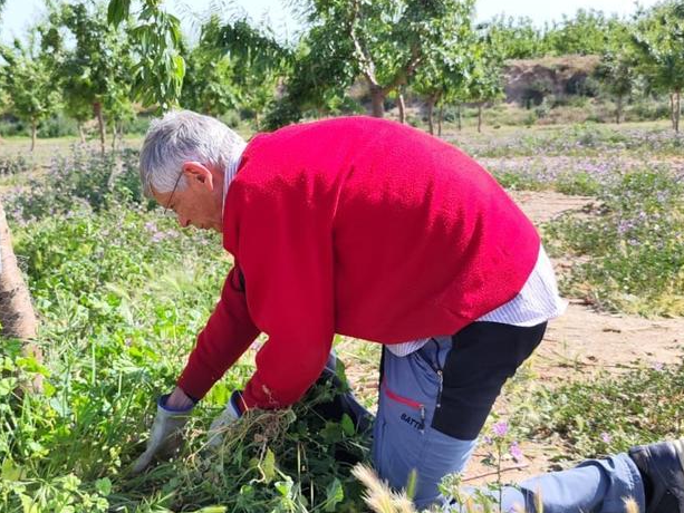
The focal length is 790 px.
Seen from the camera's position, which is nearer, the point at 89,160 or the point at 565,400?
the point at 565,400

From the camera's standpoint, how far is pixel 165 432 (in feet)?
9.15

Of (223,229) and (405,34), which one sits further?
(405,34)

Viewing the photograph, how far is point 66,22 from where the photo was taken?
17.2 metres

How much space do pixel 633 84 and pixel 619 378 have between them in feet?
122

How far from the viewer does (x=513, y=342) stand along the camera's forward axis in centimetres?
238

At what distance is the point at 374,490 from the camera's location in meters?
2.16

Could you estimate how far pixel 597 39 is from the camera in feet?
197

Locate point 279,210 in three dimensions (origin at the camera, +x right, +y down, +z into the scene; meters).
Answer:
(-0.18, -0.13, 2.16)

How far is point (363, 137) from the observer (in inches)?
91.6

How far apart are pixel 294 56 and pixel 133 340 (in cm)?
952

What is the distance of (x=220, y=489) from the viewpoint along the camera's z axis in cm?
260

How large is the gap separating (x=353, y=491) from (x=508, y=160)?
17.8m

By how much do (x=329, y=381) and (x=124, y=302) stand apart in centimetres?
158

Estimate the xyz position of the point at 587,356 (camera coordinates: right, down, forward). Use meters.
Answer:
(1.37, 0.56, 4.79)

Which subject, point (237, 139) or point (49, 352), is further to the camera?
point (49, 352)

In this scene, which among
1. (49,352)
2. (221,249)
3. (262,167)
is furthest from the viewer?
(221,249)

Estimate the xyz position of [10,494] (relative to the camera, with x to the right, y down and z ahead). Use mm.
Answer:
(-1112, 803, 2537)

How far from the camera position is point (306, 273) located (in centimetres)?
223

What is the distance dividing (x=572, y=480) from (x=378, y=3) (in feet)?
32.9

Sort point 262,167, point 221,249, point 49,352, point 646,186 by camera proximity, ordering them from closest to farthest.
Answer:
point 262,167 → point 49,352 → point 221,249 → point 646,186

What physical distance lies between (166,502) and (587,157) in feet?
57.0

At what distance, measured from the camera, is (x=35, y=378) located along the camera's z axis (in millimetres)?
3062
